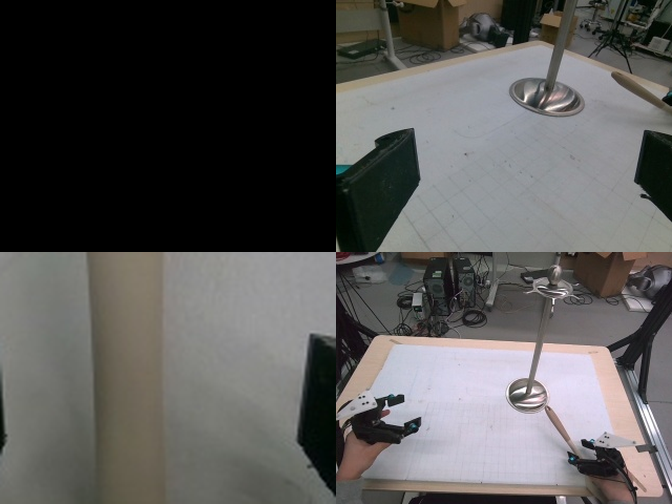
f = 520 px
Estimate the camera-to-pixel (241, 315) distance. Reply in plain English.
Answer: Approximately 13.3 centimeters.
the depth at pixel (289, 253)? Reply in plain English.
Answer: It's about 14.4 centimeters away.
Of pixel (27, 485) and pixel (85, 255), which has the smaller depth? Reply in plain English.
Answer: That's pixel (27, 485).
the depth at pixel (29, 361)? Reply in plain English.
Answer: Approximately 12.4 centimeters.
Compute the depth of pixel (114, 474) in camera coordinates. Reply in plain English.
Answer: Close to 10.8 centimeters.
